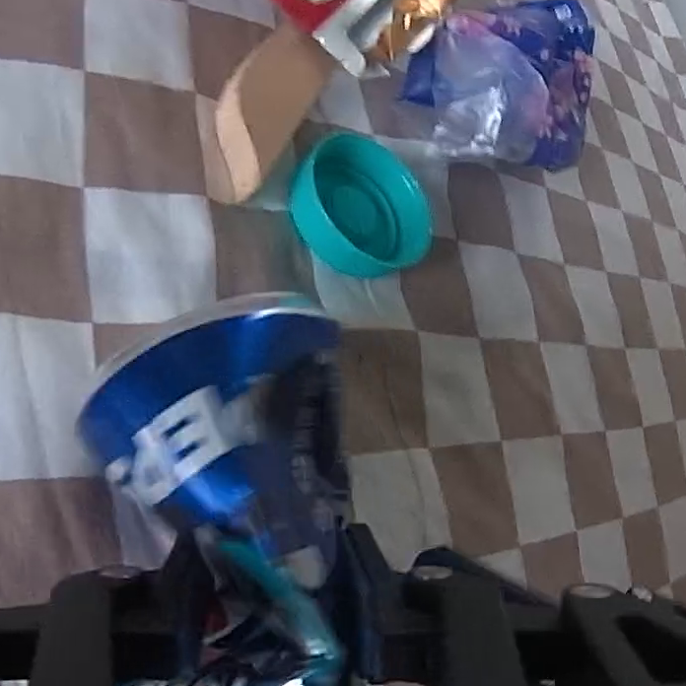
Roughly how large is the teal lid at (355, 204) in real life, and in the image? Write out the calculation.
True size: about 4.9 cm
Edges: (314, 143), (399, 270)
Size in the image = sqrt((399 - 314)^2 + (270 - 143)^2) = 153 px
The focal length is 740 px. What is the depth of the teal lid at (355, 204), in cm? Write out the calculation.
Distance = focal length * true size / size in the image = 740 * 4.9 / 153 = 23.7 cm
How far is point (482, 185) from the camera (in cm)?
29.5
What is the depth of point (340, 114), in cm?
25.7
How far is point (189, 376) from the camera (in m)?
0.118
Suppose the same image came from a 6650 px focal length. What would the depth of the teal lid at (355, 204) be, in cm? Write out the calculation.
Distance = focal length * true size / size in the image = 6650 * 4.9 / 153 = 213.0 cm
